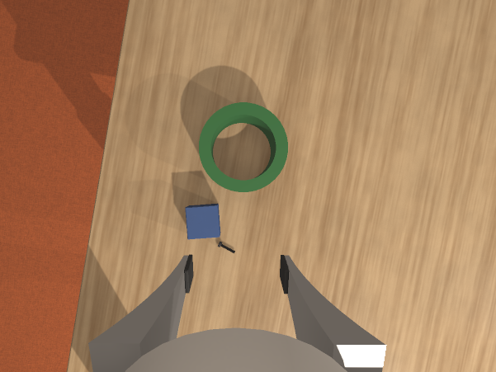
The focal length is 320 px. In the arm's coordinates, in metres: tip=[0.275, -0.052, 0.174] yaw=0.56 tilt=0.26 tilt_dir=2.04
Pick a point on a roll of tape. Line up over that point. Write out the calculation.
Roll of tape: at (255, 120)
Spot straight below the gripper: (231, 215)
Offset right in the picture ≈ 0.029 m
Offset up in the picture ≈ 0.118 m
Picture right, in the arm's axes = (cos(yaw), sin(yaw)) = (cos(0.56), sin(0.56)) = (0.847, 0.531)
Picture up, in the arm's axes = (-sin(yaw), cos(yaw)) = (-0.531, 0.847)
Move = offset right · picture right + offset up · picture up = 0.029 · (0.847, 0.531) + 0.118 · (-0.531, 0.847) = (-0.038, 0.115) m
Goal = tip + move = (0.275, -0.052) + (-0.038, 0.115) = (0.237, 0.063) m
Length of the move = √((-0.038)² + 0.115²) = 0.121 m
Already lined up (within 0.02 m)? 0.121 ≥ 0.02, so no
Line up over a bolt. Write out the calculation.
Bolt: at (226, 247)
Spot straight below the gripper: (231, 215)
Offset right in the picture ≈ -0.007 m
Offset up in the picture ≈ -0.043 m
Picture right, in the arm's axes = (cos(yaw), sin(yaw)) = (cos(0.56), sin(0.56)) = (0.847, 0.531)
Picture up, in the arm's axes = (-sin(yaw), cos(yaw)) = (-0.531, 0.847)
Move = offset right · picture right + offset up · picture up = -0.007 · (0.847, 0.531) + (-0.043) · (-0.531, 0.847) = (0.017, -0.040) m
Goal = tip + move = (0.275, -0.052) + (0.017, -0.040) = (0.292, -0.092) m
Length of the move = √(0.017² + (-0.040)²) = 0.043 m
Already lined up (within 0.02 m)? 0.043 ≥ 0.02, so no
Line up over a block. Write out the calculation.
Block: at (202, 221)
Spot straight below the gripper: (231, 215)
Offset right in the picture ≈ -0.035 m
Offset up in the picture ≈ -0.004 m
Picture right, in the arm's axes = (cos(yaw), sin(yaw)) = (cos(0.56), sin(0.56)) = (0.847, 0.531)
Picture up, in the arm's axes = (-sin(yaw), cos(yaw)) = (-0.531, 0.847)
Move = offset right · picture right + offset up · picture up = -0.035 · (0.847, 0.531) + (-0.004) · (-0.531, 0.847) = (-0.028, -0.022) m
Goal = tip + move = (0.275, -0.052) + (-0.028, -0.022) = (0.247, -0.074) m
Length of the move = √((-0.028)² + (-0.022)²) = 0.036 m
Already lined up (within 0.02 m)? 0.036 ≥ 0.02, so no
